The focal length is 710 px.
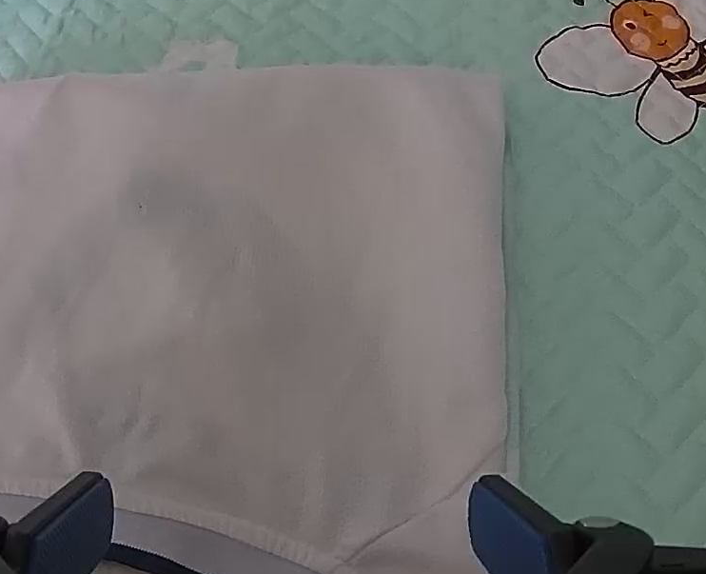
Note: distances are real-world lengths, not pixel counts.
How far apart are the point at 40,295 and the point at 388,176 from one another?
5.40 inches

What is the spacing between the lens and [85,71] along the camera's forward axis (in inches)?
12.62

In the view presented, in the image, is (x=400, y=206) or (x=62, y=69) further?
(x=62, y=69)

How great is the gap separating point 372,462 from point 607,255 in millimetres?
125

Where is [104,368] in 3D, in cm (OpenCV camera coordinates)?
(-8.4, 2.7, 22.8)

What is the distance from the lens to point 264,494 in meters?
0.205

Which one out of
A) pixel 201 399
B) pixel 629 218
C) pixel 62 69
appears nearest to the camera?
pixel 201 399

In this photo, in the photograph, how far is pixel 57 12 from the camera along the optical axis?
0.347 m

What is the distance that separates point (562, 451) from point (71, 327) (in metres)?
0.175

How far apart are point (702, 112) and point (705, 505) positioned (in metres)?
0.179

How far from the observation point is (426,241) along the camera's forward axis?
252 millimetres

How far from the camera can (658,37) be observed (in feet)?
1.046

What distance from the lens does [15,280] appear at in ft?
0.813

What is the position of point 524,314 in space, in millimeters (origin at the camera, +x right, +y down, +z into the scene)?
(62, 10, 253)

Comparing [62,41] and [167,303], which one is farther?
[62,41]

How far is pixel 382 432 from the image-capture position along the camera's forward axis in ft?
0.710

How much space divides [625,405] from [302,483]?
116mm

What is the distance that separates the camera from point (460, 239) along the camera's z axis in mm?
253

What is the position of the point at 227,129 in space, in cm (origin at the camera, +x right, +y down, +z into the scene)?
(-5.0, -6.3, 27.7)

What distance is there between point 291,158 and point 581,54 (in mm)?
153

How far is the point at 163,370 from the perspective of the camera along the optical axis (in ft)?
0.744

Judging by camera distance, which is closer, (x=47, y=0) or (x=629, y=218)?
(x=629, y=218)

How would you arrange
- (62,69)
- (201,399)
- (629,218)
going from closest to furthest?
(201,399), (629,218), (62,69)
